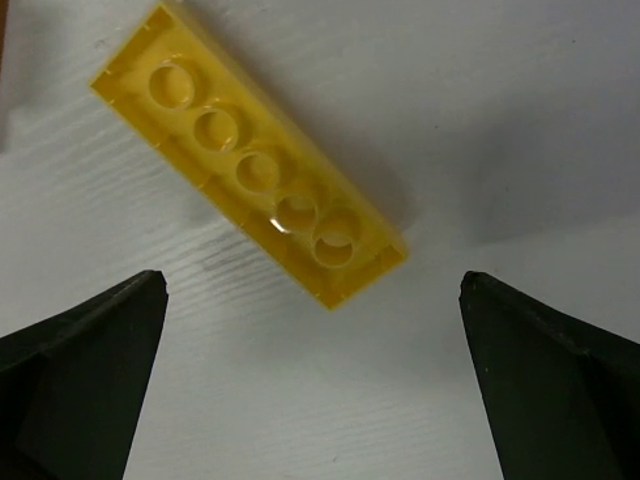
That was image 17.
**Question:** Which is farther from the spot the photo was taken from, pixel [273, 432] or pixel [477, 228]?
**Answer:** The more distant is pixel [273, 432].

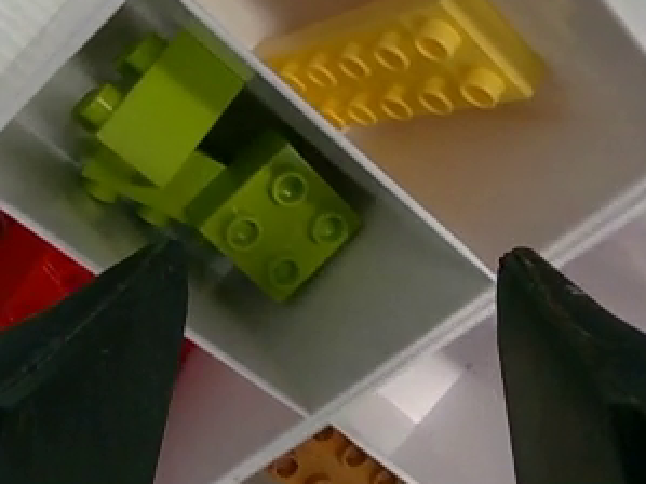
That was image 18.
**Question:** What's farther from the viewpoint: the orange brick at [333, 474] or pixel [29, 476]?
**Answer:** That would be the orange brick at [333, 474].

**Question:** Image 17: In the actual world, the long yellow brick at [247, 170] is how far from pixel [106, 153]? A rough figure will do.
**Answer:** It's about 46 mm.

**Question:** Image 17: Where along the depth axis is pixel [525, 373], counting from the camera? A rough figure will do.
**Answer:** 105 mm or so.

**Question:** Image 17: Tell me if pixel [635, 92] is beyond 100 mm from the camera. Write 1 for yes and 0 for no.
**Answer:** 1

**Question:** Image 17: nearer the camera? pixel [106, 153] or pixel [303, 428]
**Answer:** Pixel [106, 153].

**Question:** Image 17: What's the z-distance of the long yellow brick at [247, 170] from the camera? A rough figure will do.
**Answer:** Roughly 141 mm from the viewpoint.

